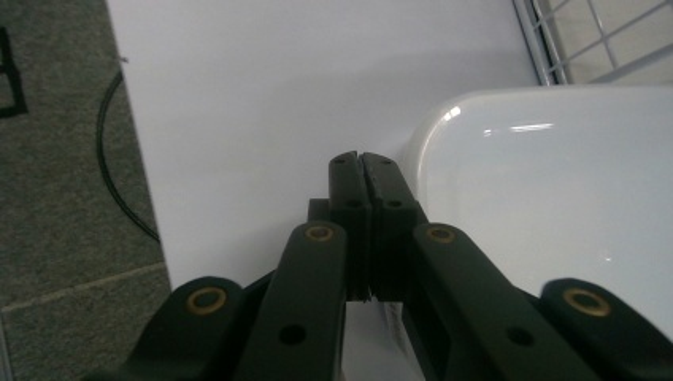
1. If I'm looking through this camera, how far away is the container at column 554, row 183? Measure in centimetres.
17.6
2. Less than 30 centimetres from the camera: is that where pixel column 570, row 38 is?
yep
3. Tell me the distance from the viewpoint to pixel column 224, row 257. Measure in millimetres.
152
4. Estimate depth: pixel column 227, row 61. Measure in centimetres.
16.0
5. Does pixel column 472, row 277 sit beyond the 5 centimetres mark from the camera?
yep
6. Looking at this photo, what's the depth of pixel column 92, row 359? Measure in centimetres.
75.4
